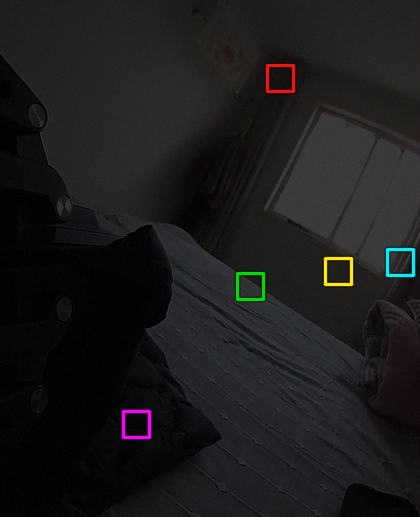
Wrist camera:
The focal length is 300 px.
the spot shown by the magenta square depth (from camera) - 0.29 meters.
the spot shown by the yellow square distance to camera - 2.48 meters.
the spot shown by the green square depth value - 1.57 meters.
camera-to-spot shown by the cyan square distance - 2.19 meters.
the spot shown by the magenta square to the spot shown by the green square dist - 1.31 meters.
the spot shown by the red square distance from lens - 2.60 meters.
